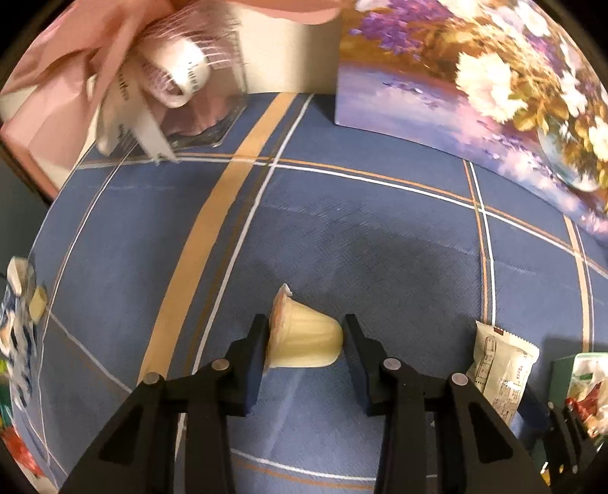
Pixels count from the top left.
**Question:** I want to know how far the pale yellow jelly cup located at x=300, y=342 is from the camera.
A) 9.9 centimetres B) 2.7 centimetres C) 5.1 centimetres
**Answer:** A

**Question:** I want to know how far the blue checked tablecloth located at x=342, y=236 is from the camera.
A) 16.6 centimetres B) 25.6 centimetres
**Answer:** A

**Question:** I want to know how far the surface at x=373, y=73 is from the camera.
A) 29.9 centimetres B) 103.4 centimetres C) 55.6 centimetres D) 16.1 centimetres
**Answer:** D

**Question:** I want to know how far the surface at x=301, y=317 is from the camera.
A) 5.1 centimetres B) 20.9 centimetres C) 10.3 centimetres D) 42.2 centimetres
**Answer:** C

**Question:** I want to know how far the surface at x=235, y=105 is from the camera.
A) 48.8 centimetres B) 102.0 centimetres C) 23.4 centimetres
**Answer:** C

**Question:** I want to know how far the surface at x=135, y=298 is from the camera.
A) 15.4 centimetres B) 21.6 centimetres
**Answer:** A

**Question:** Would the surface at x=456, y=112 be more than 7 centimetres from the camera in this shot?
A) Yes B) No
**Answer:** A

